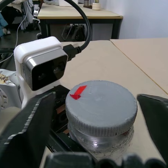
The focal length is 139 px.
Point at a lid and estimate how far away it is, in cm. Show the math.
Pixel: (101, 105)
Edges: (65, 108), (136, 108)
Span in the image = 136 - 65 = 71 px
Real span ≈ 4.6 cm
Depth = focal length * real span / span in the image = 139 * 4.6 / 71 = 9.0 cm
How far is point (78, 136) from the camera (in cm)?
9.1
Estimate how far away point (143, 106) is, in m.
0.094
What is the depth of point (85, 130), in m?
0.081
